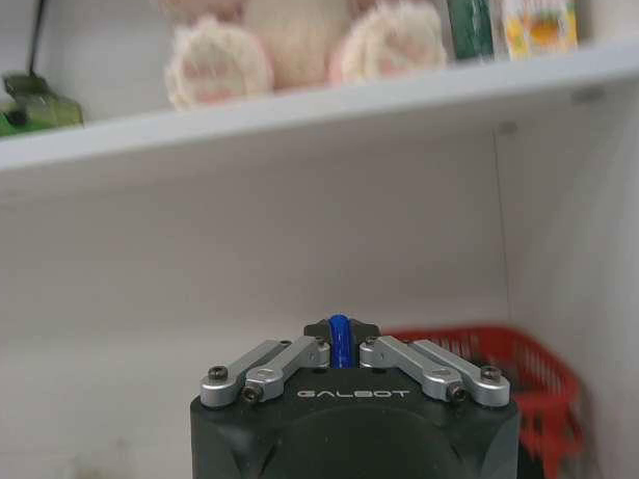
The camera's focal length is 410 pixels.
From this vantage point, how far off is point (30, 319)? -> Approx. 20.5 in.
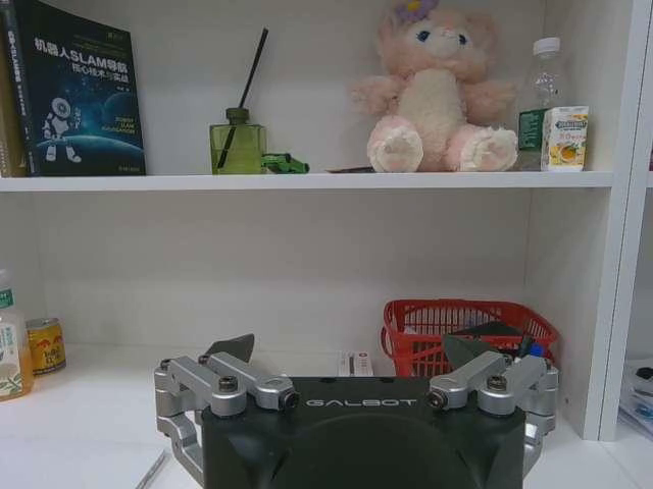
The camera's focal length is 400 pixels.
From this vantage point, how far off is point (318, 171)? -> Approx. 28.8 in.
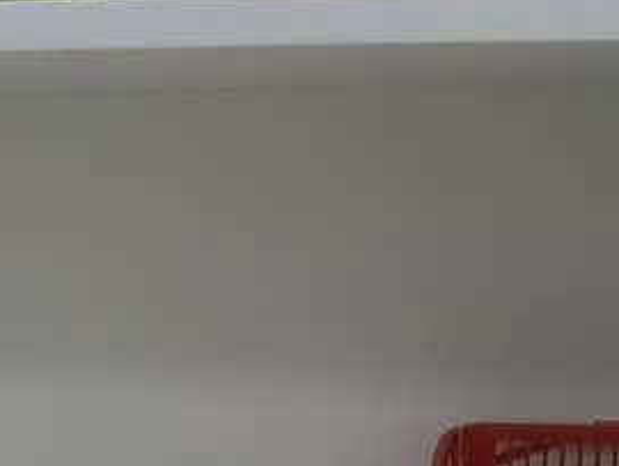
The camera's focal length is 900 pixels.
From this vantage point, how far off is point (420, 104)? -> Approx. 22.1 in.
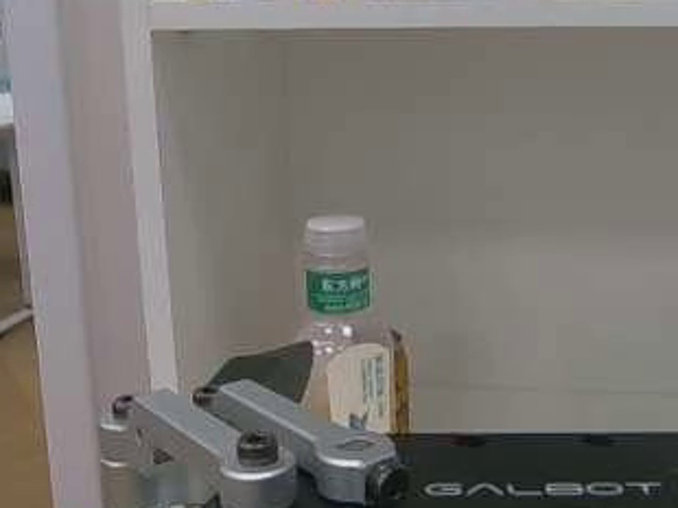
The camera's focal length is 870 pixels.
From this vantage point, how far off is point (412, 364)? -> Approx. 31.4 in.
